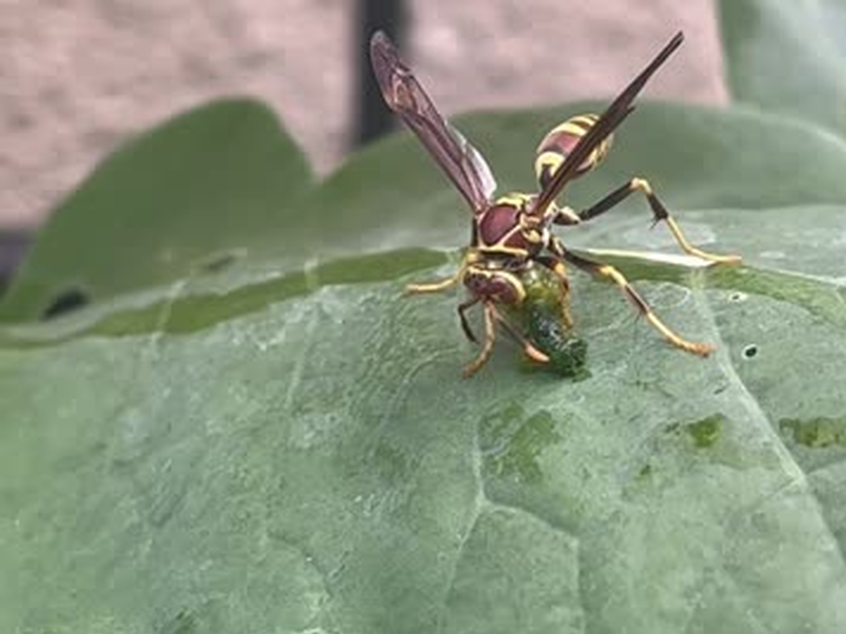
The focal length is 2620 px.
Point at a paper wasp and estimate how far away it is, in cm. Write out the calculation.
Pixel: (519, 212)
Edges: (371, 46), (699, 354)
Apparent size = √((699 - 371)² + (354 - 46)²) = 450 px
Physical size ≈ 2.4 cm
Depth = focal length × physical size / apparent size = 2620 × 2.4 / 450 = 14.0 cm
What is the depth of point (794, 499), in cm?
11.3
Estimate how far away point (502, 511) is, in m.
0.118
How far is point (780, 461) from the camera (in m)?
0.115
